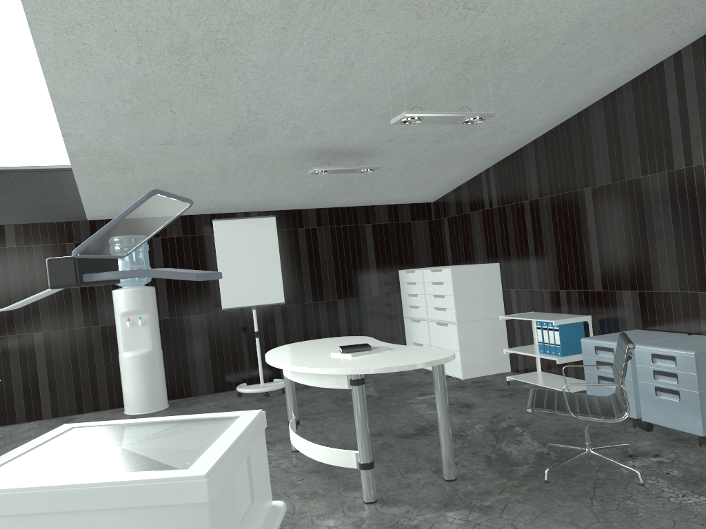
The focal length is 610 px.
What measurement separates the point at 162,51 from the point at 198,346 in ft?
13.1

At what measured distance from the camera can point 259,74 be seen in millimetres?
3743

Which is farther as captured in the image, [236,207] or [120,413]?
[236,207]

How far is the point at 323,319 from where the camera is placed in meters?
7.18

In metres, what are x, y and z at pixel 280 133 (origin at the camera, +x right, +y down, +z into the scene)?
(-0.56, -1.01, 4.72)

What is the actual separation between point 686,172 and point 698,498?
2280 mm

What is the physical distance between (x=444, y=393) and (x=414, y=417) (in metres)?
1.59

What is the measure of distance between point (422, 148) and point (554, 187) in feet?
4.13

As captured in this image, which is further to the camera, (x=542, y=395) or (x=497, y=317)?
(x=497, y=317)

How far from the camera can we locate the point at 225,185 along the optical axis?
583 centimetres

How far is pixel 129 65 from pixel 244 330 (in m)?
3.91

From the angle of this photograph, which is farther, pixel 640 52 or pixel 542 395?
pixel 640 52

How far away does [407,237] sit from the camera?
7.59 m

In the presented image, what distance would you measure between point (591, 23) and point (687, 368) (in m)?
2.18

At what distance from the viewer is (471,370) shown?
6340mm

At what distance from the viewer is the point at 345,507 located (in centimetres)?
329

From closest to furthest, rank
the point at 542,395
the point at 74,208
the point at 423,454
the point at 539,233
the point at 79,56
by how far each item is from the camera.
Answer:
the point at 79,56 < the point at 542,395 < the point at 423,454 < the point at 539,233 < the point at 74,208

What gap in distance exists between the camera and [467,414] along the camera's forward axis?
16.3 ft

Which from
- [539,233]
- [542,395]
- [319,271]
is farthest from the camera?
[319,271]

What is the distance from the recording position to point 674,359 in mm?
3818

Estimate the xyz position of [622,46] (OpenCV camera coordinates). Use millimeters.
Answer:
(1800, -1455, 4077)

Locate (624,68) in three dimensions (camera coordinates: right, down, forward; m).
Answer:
(1.97, -1.42, 4.44)

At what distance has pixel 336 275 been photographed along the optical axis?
725cm
